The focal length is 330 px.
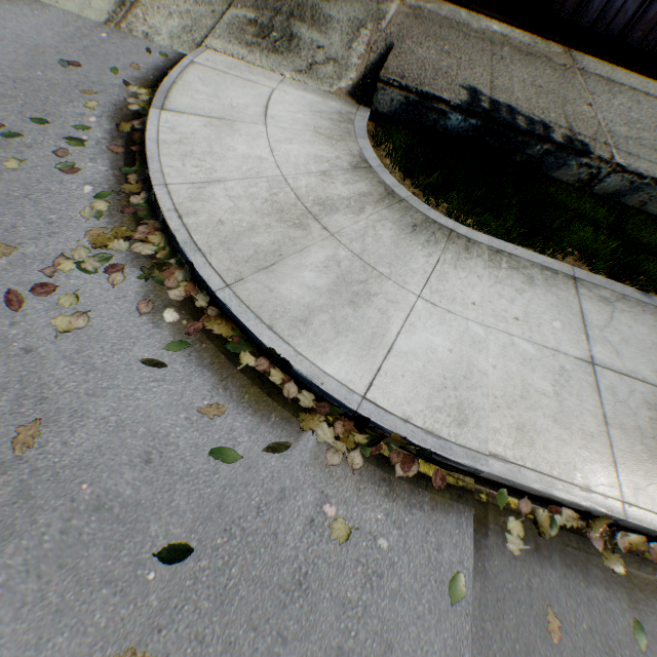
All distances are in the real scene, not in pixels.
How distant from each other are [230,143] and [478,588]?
518cm

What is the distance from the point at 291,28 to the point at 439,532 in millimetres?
7919

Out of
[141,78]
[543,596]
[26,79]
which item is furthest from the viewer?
[141,78]

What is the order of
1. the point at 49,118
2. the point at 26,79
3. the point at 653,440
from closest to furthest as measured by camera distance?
the point at 653,440
the point at 49,118
the point at 26,79

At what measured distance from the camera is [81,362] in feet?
8.55

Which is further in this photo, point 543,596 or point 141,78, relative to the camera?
point 141,78

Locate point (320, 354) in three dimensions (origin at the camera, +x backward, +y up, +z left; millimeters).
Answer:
(-2854, -227, 67)

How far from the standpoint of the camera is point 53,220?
3270mm

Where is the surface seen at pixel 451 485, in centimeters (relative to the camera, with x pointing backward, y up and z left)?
(-269, -128, -100)

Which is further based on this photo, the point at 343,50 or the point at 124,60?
the point at 343,50

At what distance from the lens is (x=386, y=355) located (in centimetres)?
299

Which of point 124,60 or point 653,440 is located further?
point 124,60

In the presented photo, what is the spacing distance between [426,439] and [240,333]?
5.97 ft

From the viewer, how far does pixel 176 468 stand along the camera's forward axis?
2354 millimetres

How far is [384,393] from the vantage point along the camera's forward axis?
2.78m

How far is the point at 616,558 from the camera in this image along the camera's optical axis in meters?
2.63

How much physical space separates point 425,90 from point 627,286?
4058mm

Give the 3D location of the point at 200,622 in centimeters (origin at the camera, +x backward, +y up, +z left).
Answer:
(-196, -176, 76)

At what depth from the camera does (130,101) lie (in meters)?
4.57

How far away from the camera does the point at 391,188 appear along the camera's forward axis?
441 centimetres

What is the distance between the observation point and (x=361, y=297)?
130 inches

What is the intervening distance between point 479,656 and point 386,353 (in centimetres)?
214

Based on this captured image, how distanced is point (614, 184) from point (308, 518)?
682 centimetres
